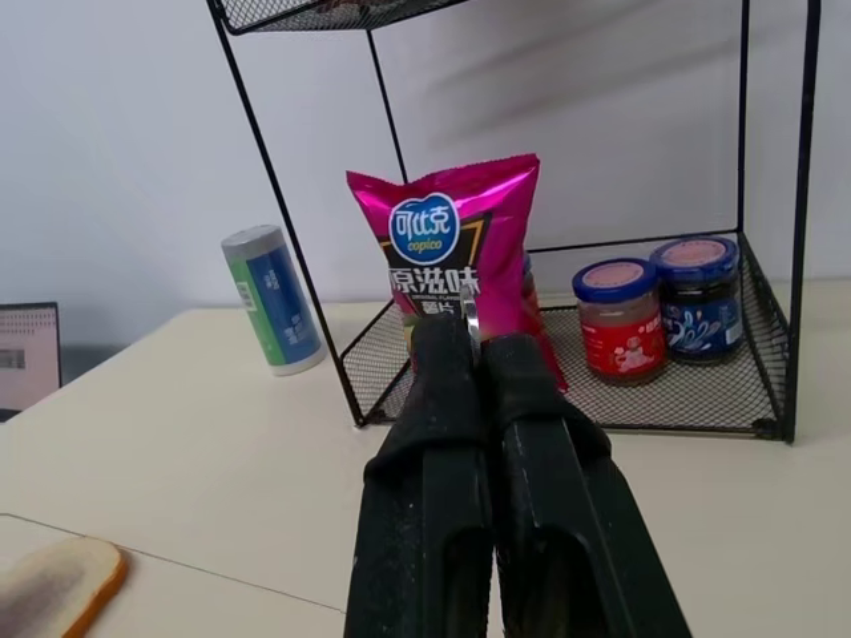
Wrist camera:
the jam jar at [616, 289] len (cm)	9.1
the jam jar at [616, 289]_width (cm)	5.2
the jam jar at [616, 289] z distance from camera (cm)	35.0
